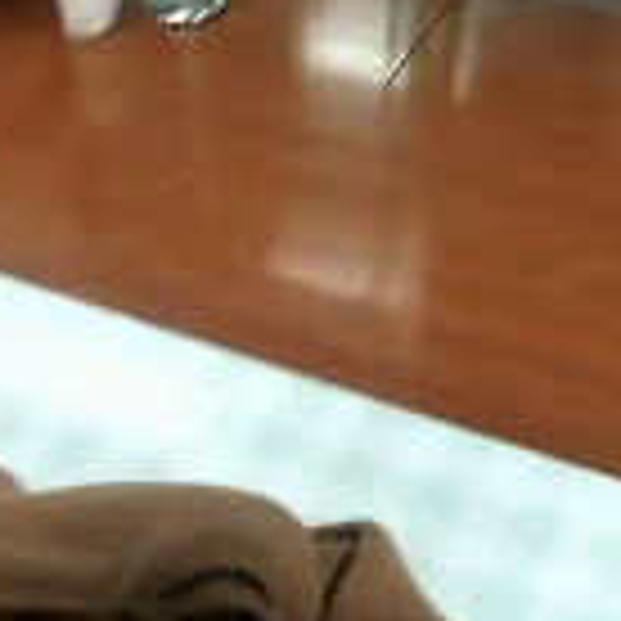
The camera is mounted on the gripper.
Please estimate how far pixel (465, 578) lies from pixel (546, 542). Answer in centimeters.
7.5 centimeters
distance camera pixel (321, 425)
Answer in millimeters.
910 millimeters
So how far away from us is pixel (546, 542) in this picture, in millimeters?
815 millimeters
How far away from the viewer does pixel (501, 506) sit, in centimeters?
84.3 centimeters
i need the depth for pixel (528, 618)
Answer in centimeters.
77.0 centimeters
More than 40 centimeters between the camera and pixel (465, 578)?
Yep
